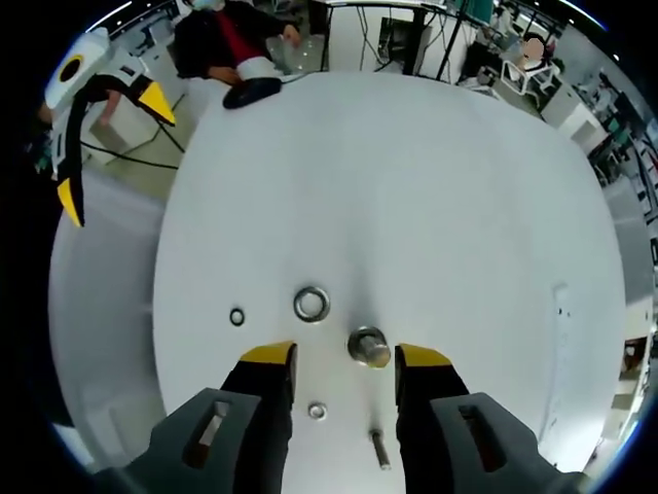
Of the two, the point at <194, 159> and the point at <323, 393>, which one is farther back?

the point at <194, 159>

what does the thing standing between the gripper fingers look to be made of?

shiny metal, probably steel

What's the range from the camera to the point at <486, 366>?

18.2 cm

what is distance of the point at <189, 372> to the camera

18.3 cm

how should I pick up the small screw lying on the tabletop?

pinch it gently across the shaft

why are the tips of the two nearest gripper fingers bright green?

They aren't green, the tips are yellow.

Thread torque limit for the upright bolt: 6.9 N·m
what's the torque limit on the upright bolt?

6.9 N·m

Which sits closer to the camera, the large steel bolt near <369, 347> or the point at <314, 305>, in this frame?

the large steel bolt near <369, 347>

